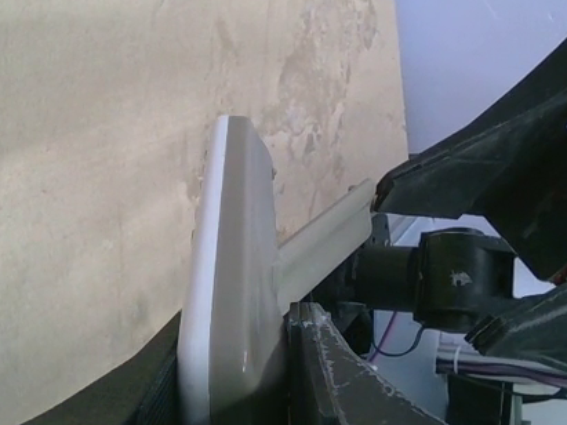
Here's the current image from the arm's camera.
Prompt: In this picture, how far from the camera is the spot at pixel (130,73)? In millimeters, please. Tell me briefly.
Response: The spot at pixel (130,73) lies at roughly 325 millimeters from the camera.

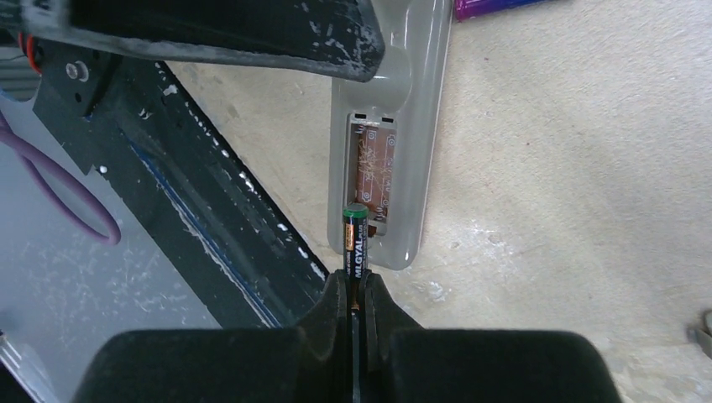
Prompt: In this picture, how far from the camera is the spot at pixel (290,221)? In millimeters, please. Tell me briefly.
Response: The spot at pixel (290,221) lies at roughly 227 millimeters from the camera.

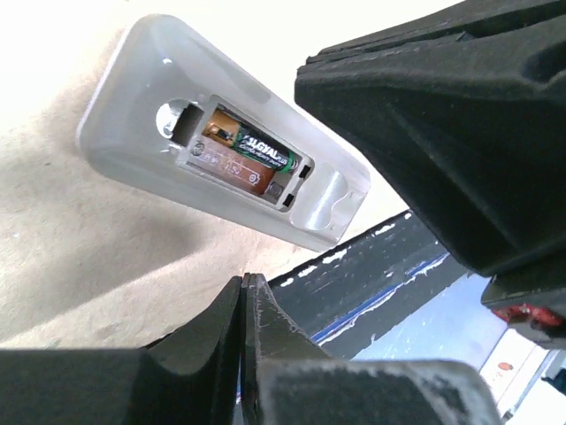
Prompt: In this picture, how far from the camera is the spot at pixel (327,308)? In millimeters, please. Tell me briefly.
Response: The spot at pixel (327,308) lies at roughly 245 millimeters from the camera.

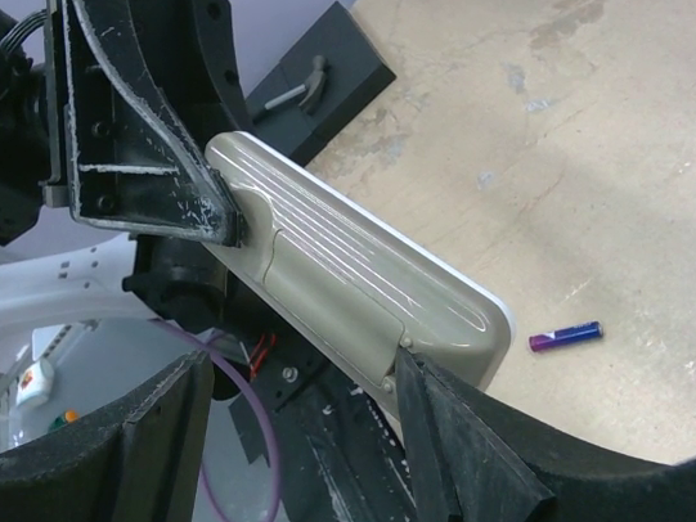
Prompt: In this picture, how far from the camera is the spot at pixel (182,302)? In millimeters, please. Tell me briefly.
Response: The spot at pixel (182,302) lies at roughly 437 millimeters from the camera.

